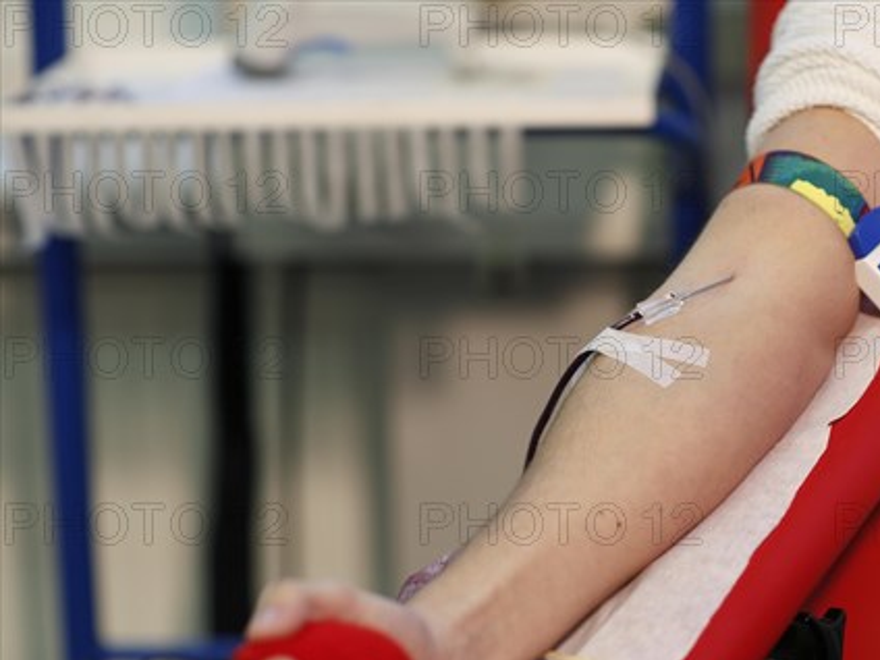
Say which is nearer to the lens: the medical tape on arm located at (x=650, y=353) or the red squeeze ball.
the red squeeze ball
Which of point (x=851, y=351) and point (x=79, y=102) is at the front, depth-wise?
point (x=851, y=351)
Guess how far point (x=839, y=476) is from the lens. Give it in m.
approximately 1.135 m
Camera-to-point (x=532, y=557) range in m?
approximately 1.083 m
I'm wondering how far point (x=839, y=476) is from the red squeeze ball located at (x=337, y=656). Give it in m.
approximately 0.271 m
